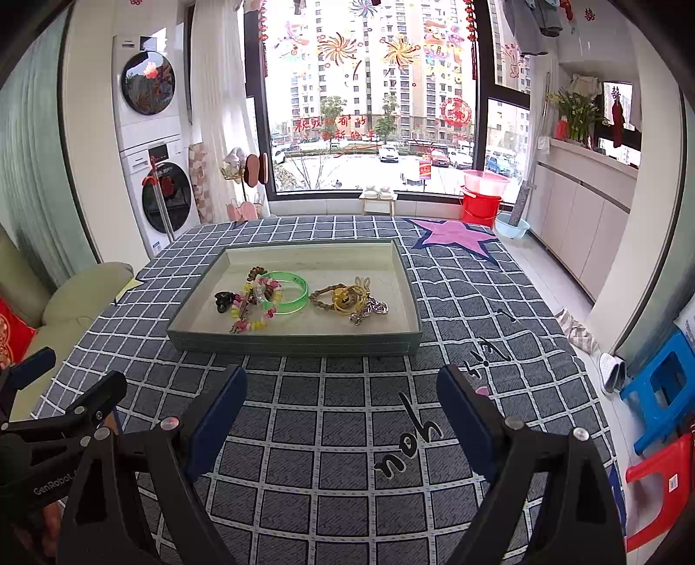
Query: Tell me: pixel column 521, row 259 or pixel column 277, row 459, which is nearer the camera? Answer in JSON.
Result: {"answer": "pixel column 277, row 459"}
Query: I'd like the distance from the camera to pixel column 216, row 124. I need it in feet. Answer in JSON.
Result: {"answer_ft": 5.2}
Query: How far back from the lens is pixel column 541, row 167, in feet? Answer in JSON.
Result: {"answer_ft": 4.7}
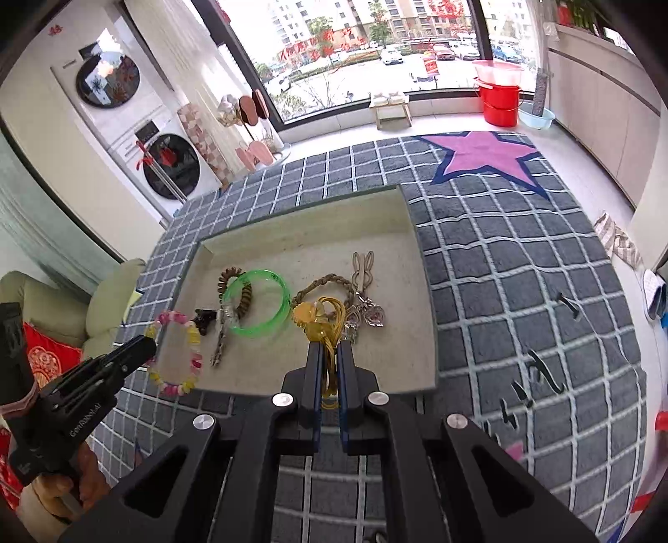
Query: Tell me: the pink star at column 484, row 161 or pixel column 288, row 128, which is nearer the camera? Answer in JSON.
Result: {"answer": "pink star at column 484, row 161"}
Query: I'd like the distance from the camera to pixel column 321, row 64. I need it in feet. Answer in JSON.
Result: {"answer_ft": 4.4}
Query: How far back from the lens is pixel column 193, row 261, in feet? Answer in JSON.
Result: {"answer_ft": 1.1}
